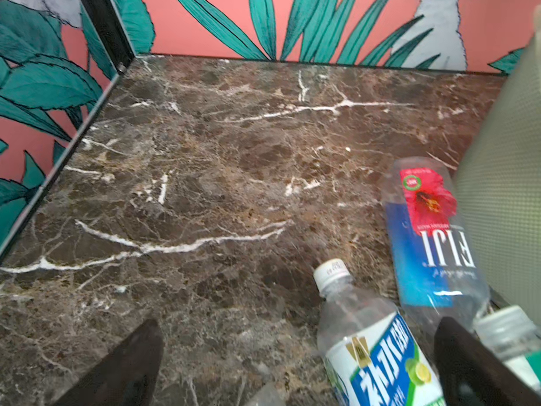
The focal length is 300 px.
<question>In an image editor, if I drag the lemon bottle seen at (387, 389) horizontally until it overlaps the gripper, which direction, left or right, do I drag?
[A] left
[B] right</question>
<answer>[A] left</answer>
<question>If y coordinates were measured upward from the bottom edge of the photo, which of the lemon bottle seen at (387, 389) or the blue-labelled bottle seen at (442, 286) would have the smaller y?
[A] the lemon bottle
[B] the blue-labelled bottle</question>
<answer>[A] the lemon bottle</answer>
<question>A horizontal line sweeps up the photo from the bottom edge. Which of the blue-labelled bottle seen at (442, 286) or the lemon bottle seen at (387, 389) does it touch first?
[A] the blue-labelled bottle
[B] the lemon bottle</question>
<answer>[B] the lemon bottle</answer>
